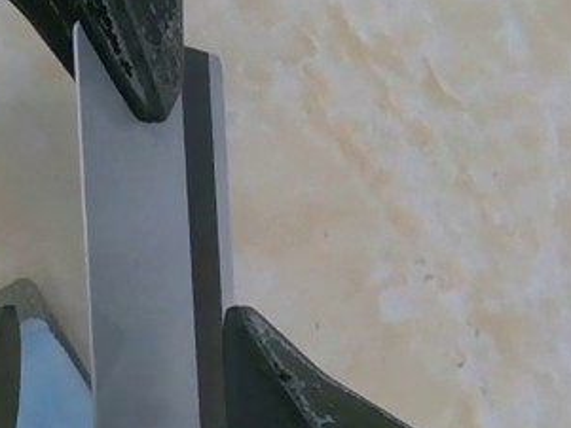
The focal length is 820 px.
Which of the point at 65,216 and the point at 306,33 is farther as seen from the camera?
the point at 306,33

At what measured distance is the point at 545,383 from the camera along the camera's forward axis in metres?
0.339

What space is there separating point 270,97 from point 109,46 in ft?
0.641

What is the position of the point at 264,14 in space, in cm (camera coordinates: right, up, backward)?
(-1.0, 8.2, -33.9)

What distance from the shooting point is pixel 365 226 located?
12.83 inches

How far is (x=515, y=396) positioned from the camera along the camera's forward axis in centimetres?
33.0

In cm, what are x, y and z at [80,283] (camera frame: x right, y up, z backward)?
(-6.9, -2.3, -26.8)

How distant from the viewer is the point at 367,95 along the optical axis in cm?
34.8

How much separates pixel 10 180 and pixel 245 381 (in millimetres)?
178

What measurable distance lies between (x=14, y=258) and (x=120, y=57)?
0.146 metres

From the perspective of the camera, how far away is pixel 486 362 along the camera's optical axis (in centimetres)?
33.0

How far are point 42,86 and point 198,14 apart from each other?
73 mm

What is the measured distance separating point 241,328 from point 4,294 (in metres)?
0.149

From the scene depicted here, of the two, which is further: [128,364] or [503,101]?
[503,101]

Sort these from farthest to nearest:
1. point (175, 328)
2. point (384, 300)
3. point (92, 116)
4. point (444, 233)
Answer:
point (444, 233)
point (384, 300)
point (175, 328)
point (92, 116)

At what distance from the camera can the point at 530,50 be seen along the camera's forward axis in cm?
39.8

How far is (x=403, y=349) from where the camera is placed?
315 mm

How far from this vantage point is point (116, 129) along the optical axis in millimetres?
142

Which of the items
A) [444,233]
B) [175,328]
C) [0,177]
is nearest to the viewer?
[175,328]

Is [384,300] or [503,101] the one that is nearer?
[384,300]

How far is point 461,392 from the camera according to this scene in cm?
32.0

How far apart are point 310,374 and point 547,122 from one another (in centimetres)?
30.4

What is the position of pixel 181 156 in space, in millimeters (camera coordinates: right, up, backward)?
(-21, 11, -160)
